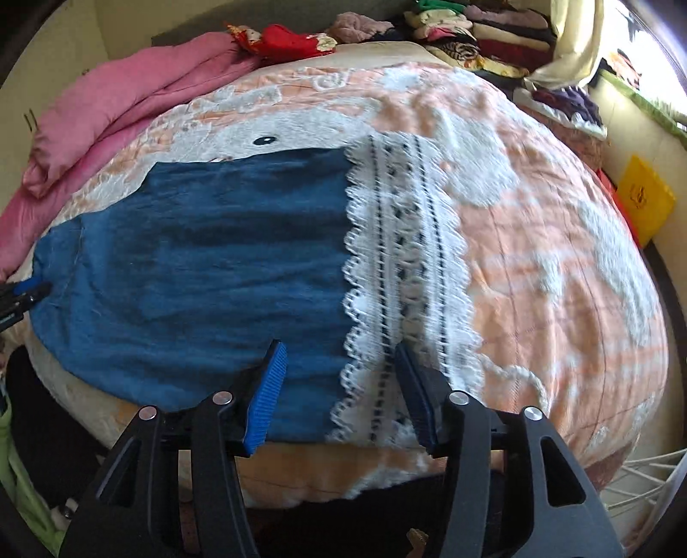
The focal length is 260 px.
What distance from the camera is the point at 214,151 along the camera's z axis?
27.3cm

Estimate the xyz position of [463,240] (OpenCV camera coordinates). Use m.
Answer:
(0.077, -0.026, 0.152)

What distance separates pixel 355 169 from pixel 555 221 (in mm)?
166

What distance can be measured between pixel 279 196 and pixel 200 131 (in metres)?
0.298

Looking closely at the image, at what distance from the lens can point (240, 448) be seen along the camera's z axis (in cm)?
6.1

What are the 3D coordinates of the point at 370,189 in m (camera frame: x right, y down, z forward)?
(0.019, -0.060, 0.164)

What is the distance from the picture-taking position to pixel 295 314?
0.134m

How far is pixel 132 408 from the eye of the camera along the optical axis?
127 mm

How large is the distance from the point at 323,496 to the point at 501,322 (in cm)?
14.0

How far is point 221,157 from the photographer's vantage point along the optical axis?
26.1 centimetres

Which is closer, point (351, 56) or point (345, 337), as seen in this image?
point (345, 337)

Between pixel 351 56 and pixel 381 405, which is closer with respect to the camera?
pixel 381 405

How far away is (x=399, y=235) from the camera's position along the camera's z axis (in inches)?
5.69

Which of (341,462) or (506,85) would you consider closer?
(341,462)

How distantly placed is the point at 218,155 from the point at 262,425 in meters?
0.301

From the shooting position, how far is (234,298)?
0.143 meters

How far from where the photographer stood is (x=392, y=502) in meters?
0.100

